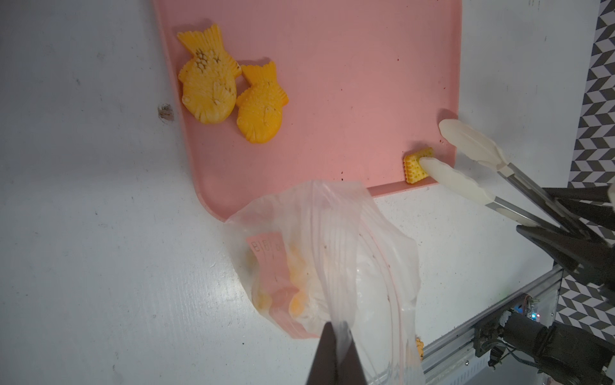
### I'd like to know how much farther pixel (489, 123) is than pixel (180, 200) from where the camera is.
6.8 in

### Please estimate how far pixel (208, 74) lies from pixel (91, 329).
7.7 in

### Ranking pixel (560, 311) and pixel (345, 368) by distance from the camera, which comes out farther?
Pixel (560, 311)

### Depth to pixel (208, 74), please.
6.1 in

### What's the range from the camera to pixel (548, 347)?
14.3 in

